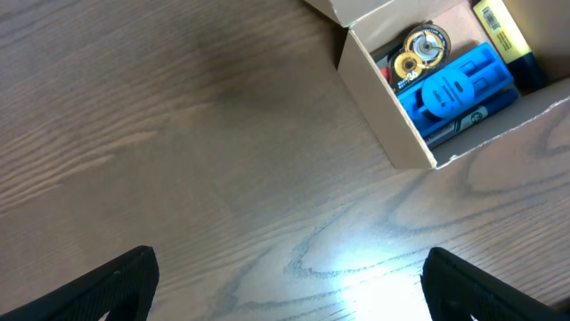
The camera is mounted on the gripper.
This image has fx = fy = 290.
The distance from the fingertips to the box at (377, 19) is 23 cm.
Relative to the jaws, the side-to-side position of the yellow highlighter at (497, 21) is 23 cm to the right.
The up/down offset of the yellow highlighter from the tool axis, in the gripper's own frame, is 7 cm up.
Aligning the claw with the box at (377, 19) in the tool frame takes 8 cm to the right and 7 cm up.
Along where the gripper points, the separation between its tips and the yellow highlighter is 27 cm.
